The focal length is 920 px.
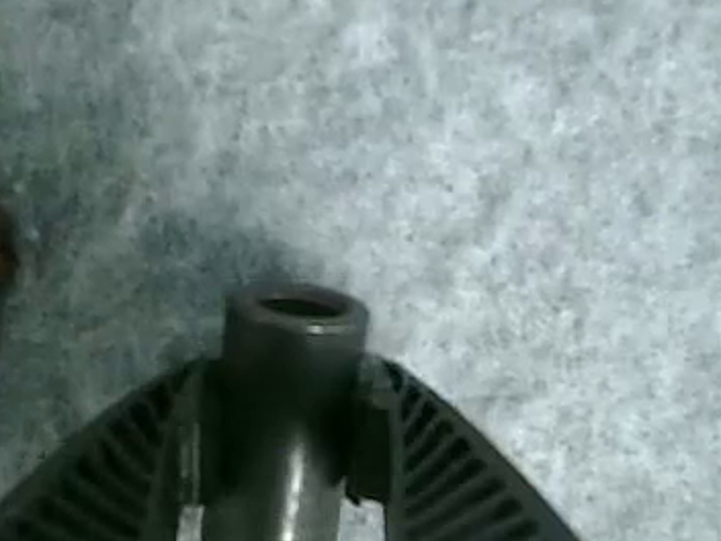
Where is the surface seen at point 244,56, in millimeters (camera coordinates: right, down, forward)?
(-18, -33, 139)

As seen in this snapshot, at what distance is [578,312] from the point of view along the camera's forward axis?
0.140 metres

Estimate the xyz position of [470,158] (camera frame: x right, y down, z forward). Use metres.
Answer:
(0.016, -0.017, 0.138)

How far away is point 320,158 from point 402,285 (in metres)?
0.023

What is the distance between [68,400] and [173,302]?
0.078 ft

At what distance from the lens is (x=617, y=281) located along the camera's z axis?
0.139m

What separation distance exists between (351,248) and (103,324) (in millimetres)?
42

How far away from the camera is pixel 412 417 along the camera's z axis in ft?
0.370

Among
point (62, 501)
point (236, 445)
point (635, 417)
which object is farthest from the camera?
point (635, 417)

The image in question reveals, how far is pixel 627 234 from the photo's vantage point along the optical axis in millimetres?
138

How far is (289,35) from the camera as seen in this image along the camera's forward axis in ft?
0.452

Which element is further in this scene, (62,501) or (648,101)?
(648,101)

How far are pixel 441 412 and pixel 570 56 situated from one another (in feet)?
0.189

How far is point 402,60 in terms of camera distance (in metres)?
0.137

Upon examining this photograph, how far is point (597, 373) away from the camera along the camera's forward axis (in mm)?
141

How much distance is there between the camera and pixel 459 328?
5.57 inches

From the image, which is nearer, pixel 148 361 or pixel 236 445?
pixel 236 445

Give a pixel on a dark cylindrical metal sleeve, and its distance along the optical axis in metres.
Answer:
(277, 460), 0.117 metres
